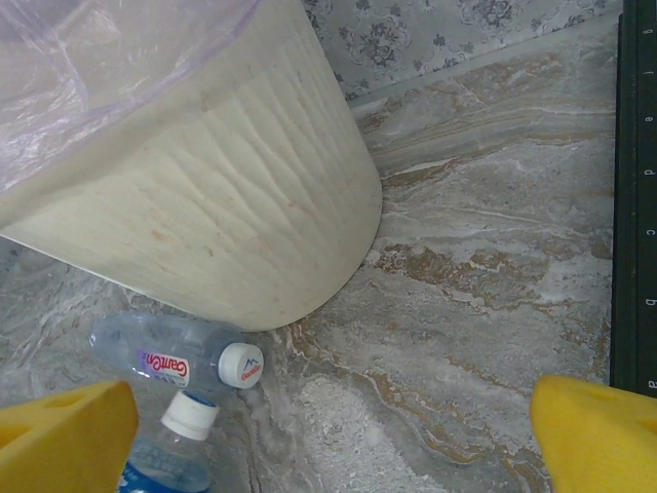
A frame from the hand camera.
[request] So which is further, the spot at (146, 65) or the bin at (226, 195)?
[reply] The bin at (226, 195).
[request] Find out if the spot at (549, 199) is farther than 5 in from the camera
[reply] Yes.
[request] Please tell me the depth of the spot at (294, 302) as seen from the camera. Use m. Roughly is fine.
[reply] 0.31 m.
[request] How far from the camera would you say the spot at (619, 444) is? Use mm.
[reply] 66 mm.
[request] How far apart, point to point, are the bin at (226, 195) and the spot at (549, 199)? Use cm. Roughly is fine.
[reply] 22 cm.
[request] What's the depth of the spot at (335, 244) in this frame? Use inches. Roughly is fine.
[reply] 12 in.
